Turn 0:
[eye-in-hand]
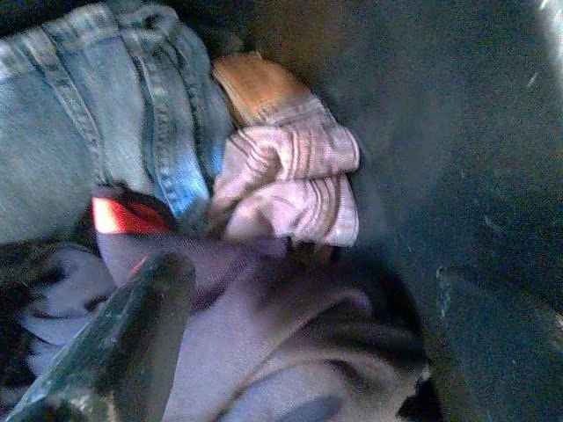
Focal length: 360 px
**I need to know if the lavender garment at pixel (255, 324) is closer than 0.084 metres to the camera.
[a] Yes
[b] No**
b

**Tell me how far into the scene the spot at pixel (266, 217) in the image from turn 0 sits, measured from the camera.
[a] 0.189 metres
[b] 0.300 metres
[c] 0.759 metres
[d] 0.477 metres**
a

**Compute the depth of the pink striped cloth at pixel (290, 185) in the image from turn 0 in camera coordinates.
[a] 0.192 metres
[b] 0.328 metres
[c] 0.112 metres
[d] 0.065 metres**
a

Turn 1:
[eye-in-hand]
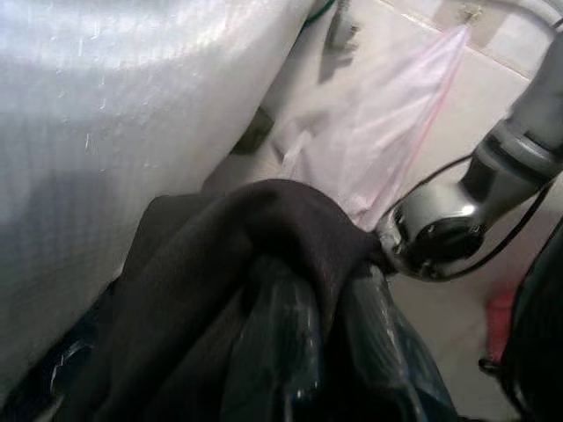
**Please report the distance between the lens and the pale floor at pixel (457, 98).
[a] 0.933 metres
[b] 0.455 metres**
b

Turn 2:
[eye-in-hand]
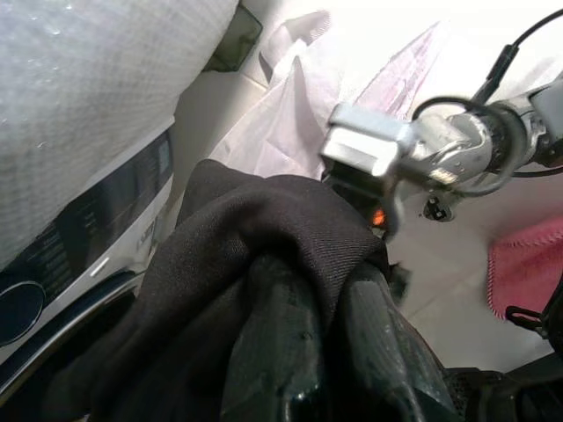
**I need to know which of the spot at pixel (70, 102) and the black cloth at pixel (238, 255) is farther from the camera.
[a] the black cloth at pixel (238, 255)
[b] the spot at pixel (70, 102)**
b

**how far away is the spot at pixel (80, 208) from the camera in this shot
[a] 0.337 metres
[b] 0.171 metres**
a

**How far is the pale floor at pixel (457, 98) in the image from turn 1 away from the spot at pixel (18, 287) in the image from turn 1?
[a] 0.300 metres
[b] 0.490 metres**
b

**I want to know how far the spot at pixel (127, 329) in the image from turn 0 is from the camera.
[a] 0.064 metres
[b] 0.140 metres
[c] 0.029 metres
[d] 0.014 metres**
a

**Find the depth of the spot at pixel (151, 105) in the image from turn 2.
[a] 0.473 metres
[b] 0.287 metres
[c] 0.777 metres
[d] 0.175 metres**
b

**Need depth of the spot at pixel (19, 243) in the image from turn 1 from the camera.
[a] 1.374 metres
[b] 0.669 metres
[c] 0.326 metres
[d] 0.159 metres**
d

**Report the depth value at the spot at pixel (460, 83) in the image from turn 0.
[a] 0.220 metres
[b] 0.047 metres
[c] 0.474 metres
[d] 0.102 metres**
d

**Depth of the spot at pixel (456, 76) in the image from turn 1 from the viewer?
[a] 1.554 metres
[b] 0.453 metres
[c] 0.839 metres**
b

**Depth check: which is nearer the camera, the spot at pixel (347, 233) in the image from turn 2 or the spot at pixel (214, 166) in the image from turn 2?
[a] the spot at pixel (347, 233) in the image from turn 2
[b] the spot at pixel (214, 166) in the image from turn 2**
a

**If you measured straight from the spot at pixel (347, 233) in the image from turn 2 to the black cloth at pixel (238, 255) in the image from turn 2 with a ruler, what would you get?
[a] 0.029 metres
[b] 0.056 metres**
a

